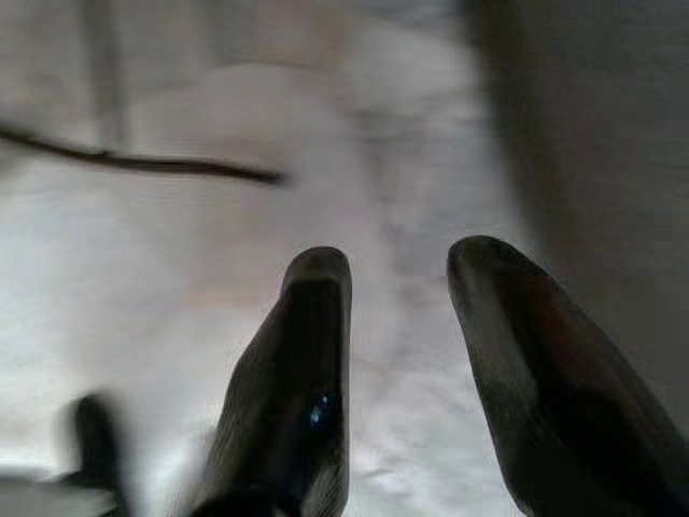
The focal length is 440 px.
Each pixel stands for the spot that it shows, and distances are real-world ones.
Q1. how far is it the point at column 483, row 61 to the point at column 385, row 376
A1. ~61.6 centimeters

Q2. Say whether the point at column 211, row 84 is located less than 100 centimeters from the camera that shot this.
A2. yes

Q3. How far is the point at column 385, row 376 from me, looking through this camera?
A3. ~65.1 centimeters

Q4. Range to the point at column 491, row 144?
A4. ~80.7 centimeters

Q5. what is distance between the point at column 396, row 358 and the point at column 396, row 352
A5. ~0.8 centimeters

Q6. What is the distance between the point at column 491, row 144 and the point at column 211, row 84, measured point to point?
A6. ~53.6 centimeters

Q7. How far away does the point at column 396, row 358 sit from the point where this was shot?
A7. ~65.7 centimeters

Q8. Give the depth of the point at column 34, row 368 relative to the camera.
A8. ~62.4 centimeters

